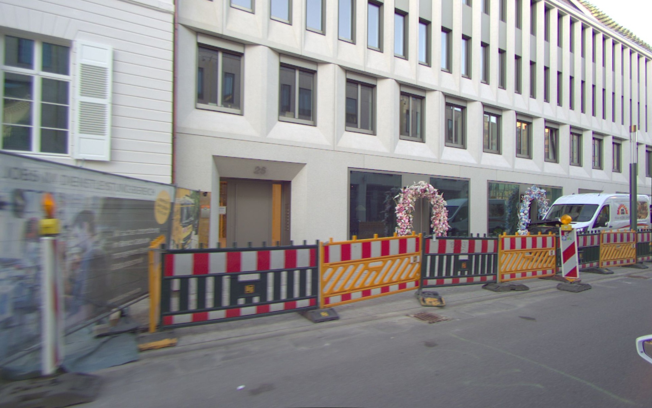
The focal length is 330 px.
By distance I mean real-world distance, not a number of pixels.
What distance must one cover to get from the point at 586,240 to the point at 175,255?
9.96m

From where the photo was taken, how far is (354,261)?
17.4ft

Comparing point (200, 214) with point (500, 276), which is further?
point (200, 214)

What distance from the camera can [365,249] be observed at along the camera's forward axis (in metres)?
5.44

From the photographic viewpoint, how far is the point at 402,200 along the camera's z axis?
12892 mm

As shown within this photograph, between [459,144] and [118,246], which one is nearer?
[118,246]

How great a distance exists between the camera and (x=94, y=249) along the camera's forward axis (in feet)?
13.4

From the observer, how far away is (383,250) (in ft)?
18.5

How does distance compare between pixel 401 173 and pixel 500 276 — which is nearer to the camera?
pixel 500 276

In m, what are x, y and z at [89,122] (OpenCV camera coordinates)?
(-5.73, -1.93, 8.02)

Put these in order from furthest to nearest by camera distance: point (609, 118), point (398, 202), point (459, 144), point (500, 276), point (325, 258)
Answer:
1. point (609, 118)
2. point (459, 144)
3. point (398, 202)
4. point (500, 276)
5. point (325, 258)

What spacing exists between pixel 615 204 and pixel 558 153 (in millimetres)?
6923

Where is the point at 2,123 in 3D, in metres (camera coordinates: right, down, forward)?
(-7.30, -1.78, 7.49)

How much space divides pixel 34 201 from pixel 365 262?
421 cm

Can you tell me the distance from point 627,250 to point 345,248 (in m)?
10.1

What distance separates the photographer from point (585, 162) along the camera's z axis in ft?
67.8

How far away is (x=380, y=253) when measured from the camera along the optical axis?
222 inches

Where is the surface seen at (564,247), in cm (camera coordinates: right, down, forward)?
(513, 84, 727)

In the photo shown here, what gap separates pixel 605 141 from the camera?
21.9 metres

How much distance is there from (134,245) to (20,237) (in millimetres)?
1953

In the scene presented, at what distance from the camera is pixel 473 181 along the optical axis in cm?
1549

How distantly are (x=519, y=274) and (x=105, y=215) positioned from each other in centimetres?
793

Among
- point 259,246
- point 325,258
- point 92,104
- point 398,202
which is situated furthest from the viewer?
point 398,202
